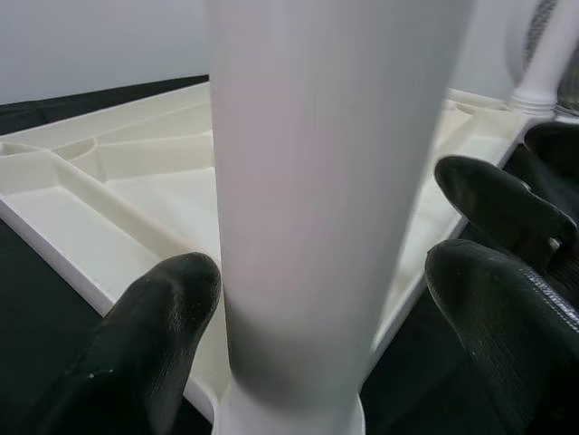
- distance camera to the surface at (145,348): 0.06 meters
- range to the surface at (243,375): 0.09 meters
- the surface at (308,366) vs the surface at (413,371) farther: the surface at (413,371)
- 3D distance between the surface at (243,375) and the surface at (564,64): 0.54 meters
